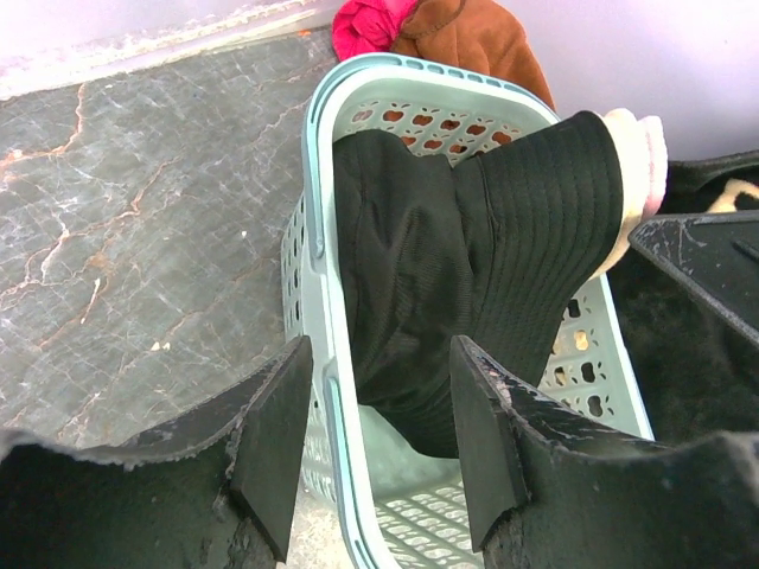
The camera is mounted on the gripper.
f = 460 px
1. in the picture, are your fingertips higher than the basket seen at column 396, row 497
Yes.
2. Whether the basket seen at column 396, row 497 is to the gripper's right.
Yes.
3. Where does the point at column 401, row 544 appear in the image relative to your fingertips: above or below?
Below.
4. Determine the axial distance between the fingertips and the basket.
0.022 meters.
